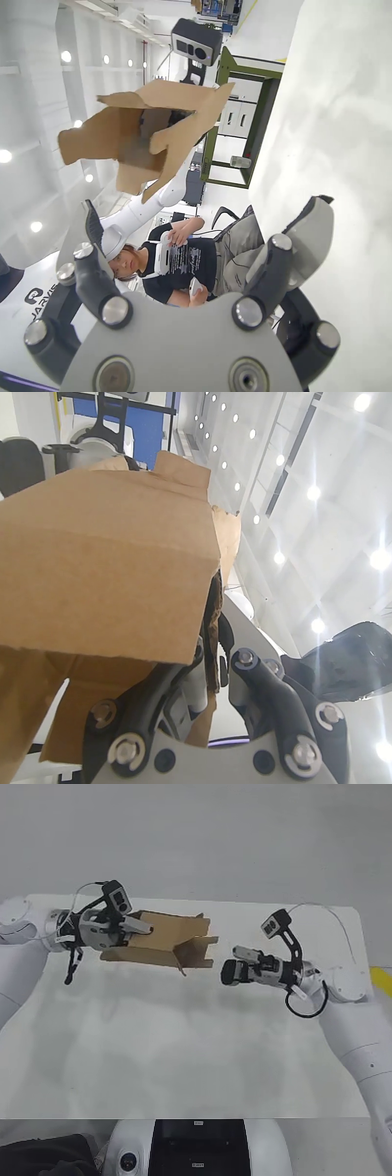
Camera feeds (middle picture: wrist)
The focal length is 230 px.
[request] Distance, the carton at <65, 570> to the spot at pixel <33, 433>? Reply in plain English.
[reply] That's roughly 2.63 m.
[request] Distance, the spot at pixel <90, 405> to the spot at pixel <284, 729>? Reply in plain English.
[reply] That's roughly 3.28 m.
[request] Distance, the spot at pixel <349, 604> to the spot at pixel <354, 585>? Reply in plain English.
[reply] That's roughly 0.37 m.
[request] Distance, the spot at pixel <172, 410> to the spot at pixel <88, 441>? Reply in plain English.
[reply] That's roughly 2.80 m.
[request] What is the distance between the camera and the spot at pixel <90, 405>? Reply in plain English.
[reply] Estimated at 2.46 m.
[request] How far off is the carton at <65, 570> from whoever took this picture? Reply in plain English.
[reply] Its depth is about 0.06 m.
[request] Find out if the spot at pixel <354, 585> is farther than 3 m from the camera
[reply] yes
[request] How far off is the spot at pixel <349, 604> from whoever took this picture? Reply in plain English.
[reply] 4.10 m from the camera.
